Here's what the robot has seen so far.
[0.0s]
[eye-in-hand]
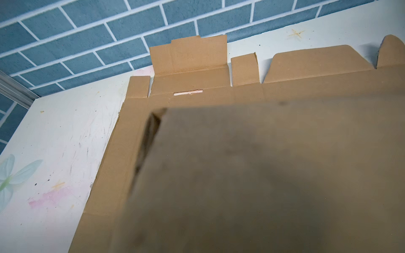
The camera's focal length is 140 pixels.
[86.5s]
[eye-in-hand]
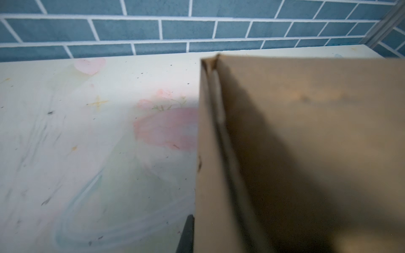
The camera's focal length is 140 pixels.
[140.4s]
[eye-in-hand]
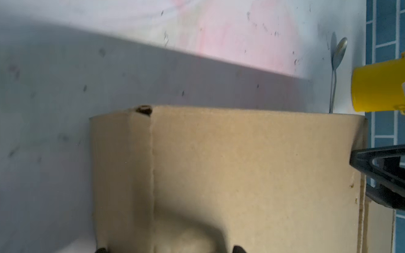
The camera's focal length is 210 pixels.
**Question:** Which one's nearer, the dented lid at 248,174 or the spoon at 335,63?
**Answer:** dented lid

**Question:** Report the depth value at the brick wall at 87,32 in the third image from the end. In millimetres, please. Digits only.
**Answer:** 311

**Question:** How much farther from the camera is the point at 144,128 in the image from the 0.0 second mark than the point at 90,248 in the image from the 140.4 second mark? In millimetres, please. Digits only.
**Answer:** 145

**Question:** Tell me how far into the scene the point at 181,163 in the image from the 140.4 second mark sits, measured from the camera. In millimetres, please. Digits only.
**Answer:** 79

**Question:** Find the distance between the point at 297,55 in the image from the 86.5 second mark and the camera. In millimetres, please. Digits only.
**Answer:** 375

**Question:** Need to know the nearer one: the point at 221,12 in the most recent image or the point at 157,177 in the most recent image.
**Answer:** point at 157,177 in the most recent image

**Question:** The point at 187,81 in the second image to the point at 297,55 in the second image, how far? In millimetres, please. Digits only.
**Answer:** 320

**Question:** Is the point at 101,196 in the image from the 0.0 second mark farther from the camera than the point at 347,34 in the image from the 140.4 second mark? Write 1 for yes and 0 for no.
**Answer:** 0

